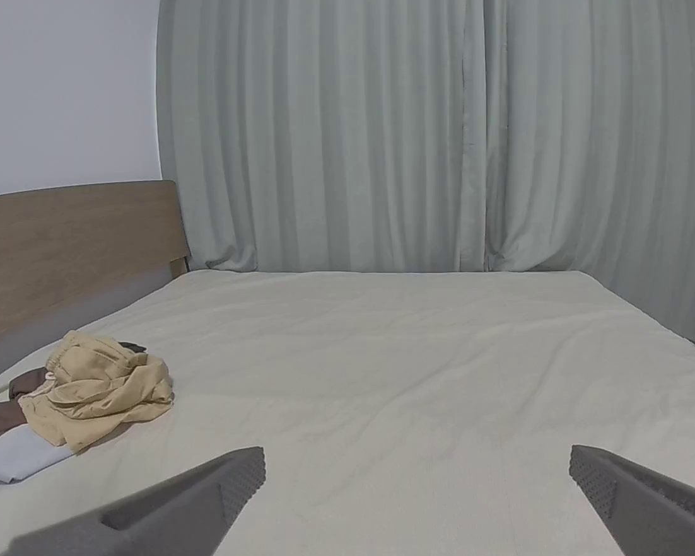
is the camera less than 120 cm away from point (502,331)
Yes
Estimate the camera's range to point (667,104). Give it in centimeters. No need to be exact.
~91 cm
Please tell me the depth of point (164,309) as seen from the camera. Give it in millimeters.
~1158 mm
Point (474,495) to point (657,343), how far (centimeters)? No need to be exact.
~70 cm
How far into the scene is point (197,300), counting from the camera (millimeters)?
~1234 mm
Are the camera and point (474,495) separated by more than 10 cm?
Yes
